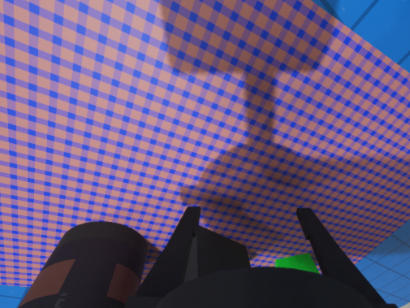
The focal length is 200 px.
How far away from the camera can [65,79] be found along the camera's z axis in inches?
4.35

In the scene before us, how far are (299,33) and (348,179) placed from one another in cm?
12.0

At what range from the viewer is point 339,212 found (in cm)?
17.5

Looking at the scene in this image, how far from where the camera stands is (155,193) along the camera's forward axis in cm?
15.1

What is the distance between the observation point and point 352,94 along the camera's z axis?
11.9cm

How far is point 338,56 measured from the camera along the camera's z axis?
10.8 cm

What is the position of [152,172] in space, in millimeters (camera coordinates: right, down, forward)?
(-34, 13, 141)

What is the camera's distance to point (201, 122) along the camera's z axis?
0.125m

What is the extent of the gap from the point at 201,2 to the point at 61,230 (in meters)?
0.178

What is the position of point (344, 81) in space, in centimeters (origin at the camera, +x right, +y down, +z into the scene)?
(8.5, -4.4, 11.5)

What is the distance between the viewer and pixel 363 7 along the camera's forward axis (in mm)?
97

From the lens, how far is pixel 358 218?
181 mm

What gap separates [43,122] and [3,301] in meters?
0.199

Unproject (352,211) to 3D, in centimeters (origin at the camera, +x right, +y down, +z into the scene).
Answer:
(14.0, 5.5, 17.5)

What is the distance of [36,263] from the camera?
181mm
